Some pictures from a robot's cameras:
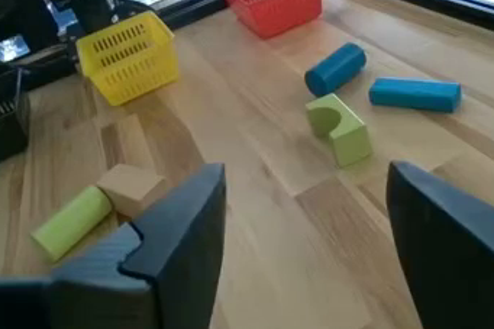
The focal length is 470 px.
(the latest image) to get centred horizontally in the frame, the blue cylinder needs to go left.
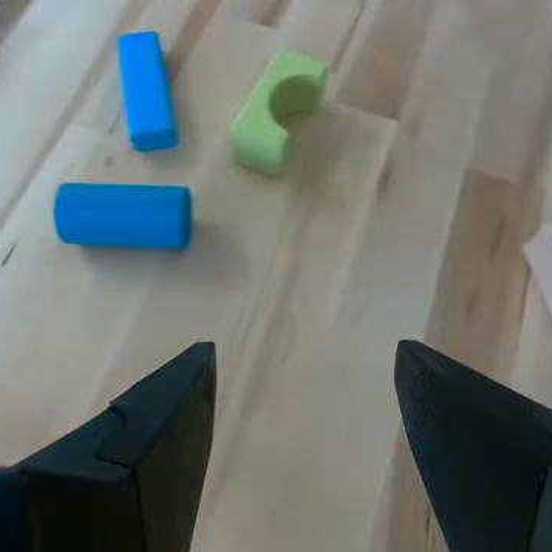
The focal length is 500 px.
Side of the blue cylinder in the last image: left.
